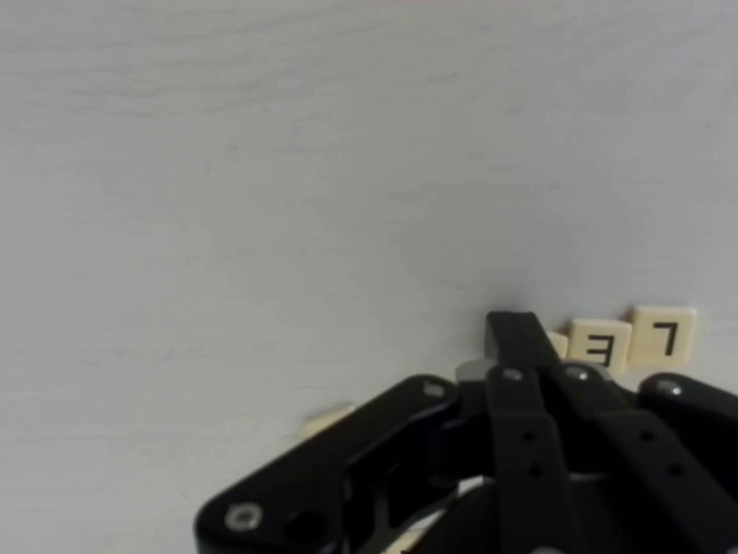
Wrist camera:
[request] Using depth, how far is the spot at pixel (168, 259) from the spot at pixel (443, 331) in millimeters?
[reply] 85
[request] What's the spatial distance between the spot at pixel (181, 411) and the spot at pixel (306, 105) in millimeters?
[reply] 108
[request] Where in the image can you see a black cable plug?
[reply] Not in this picture
